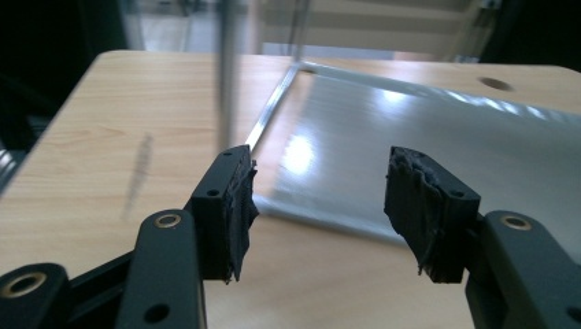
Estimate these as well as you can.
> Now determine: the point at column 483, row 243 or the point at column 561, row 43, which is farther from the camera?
The point at column 561, row 43.
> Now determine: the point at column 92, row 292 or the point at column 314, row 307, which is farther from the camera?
The point at column 314, row 307.
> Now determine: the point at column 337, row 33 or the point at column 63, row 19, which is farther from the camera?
The point at column 337, row 33.
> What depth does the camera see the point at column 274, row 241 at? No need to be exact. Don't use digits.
Seven inches.
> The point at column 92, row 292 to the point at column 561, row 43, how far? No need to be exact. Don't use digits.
Sixty-four inches.
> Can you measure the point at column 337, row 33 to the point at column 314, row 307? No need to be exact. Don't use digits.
Sixty-three inches.
